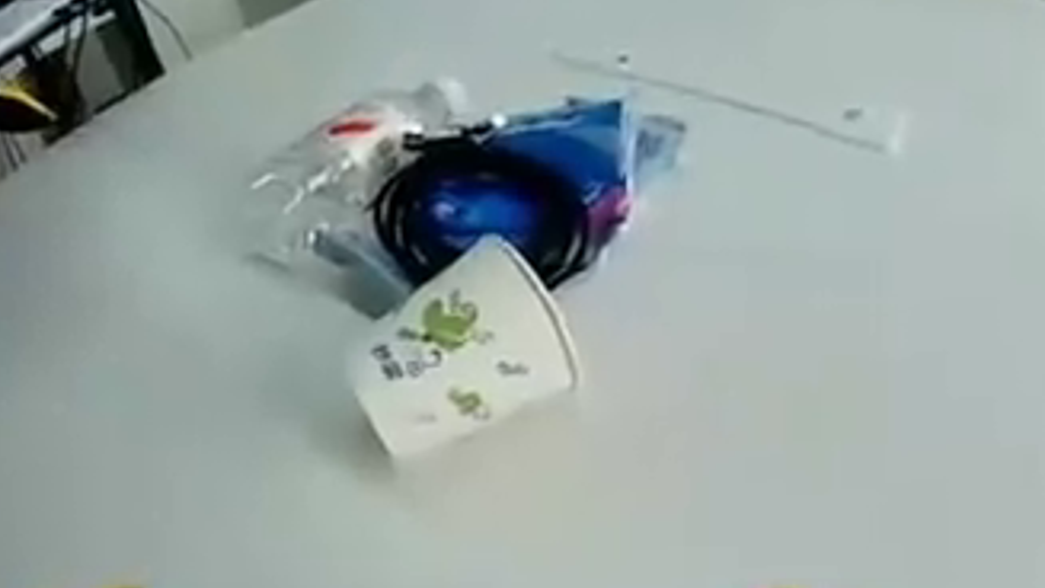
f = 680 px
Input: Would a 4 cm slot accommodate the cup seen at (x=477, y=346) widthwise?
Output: no
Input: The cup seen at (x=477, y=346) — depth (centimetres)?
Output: 25.2 cm
